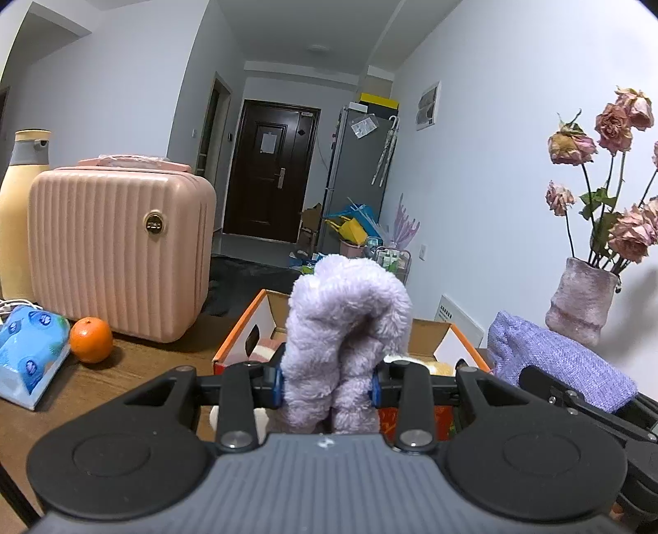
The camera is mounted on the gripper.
Operator: How far is the point at (x=274, y=187) located from the point at (x=244, y=185)? I need it in feet. Reply in plain English.
Robot: The vector from the point at (x=274, y=187) to the point at (x=244, y=185) has a length of 1.5 feet.
Operator: The point at (x=112, y=122) is how far from the camera? I need it in feet. Reply in plain English.
Robot: Looking through the camera, the point at (x=112, y=122) is about 6.7 feet away.
Operator: Which is nearer in depth, the point at (x=209, y=28) or the point at (x=467, y=180)? Reply in plain English.
Robot: In the comparison between the point at (x=209, y=28) and the point at (x=467, y=180), the closer to the camera is the point at (x=467, y=180).
Operator: Less than 20 feet from the camera: is that where the point at (x=214, y=106) is? Return a boolean.
Robot: true
Operator: how far between the point at (x=220, y=187) and the point at (x=112, y=122)
I need it in feet. Reply in plain English.
Robot: The estimated distance from the point at (x=112, y=122) to the point at (x=220, y=187) is 7.1 feet.
Operator: In this photo, does the point at (x=274, y=187) lie less than 30 feet from the point the shot was taken from? Return a boolean.
Robot: true
Operator: Tell me how far into the scene the point at (x=220, y=187) sits, measured from the camera. I need it in feet. Reply in plain English.
Robot: The distance between the lens and the point at (x=220, y=187) is 13.6 feet.
